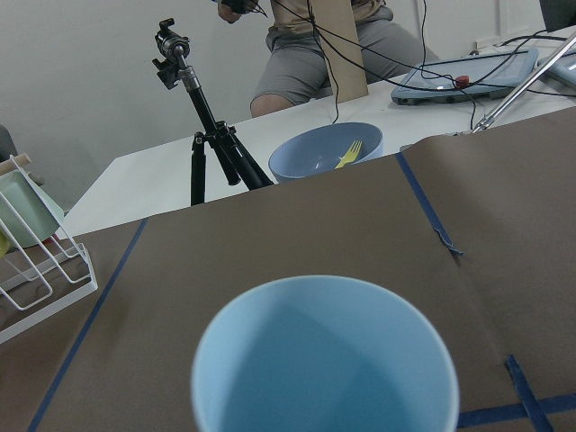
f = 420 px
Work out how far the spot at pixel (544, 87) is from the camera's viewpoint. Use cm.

86.2

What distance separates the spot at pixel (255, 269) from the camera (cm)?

47.1

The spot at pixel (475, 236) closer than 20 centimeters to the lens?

no

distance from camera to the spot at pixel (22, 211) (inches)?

19.7

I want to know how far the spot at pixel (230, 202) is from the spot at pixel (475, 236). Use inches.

13.6

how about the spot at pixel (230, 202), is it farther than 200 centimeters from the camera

no

